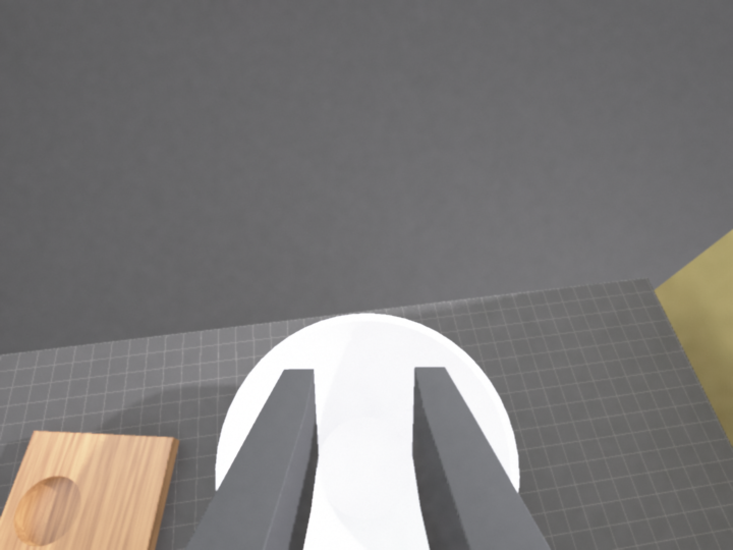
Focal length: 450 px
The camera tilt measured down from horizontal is 61°.
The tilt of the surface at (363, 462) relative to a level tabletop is 0°.
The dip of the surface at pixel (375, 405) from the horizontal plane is 48°.
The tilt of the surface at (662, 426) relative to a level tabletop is 0°.
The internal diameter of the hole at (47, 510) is 1.6in.
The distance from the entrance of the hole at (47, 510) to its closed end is 0.3in.
